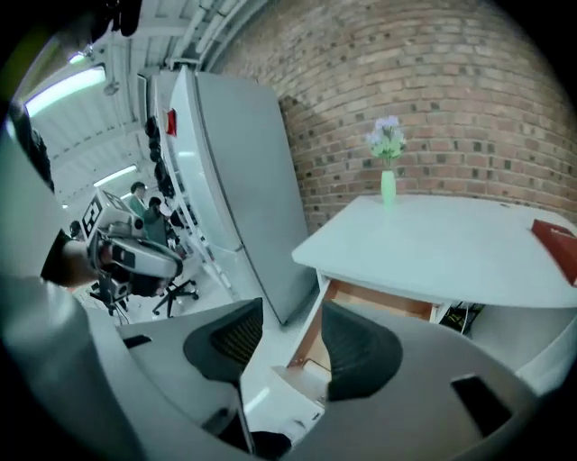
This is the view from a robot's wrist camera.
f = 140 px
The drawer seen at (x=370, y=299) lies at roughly 38.3 cm from the camera.
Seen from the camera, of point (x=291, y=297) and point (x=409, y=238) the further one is point (x=291, y=297).
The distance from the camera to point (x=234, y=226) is 60.0 cm.
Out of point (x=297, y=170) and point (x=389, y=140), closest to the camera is point (x=389, y=140).
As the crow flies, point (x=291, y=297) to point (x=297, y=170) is 95.2 cm.
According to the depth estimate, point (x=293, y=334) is 87.0 cm from the camera.
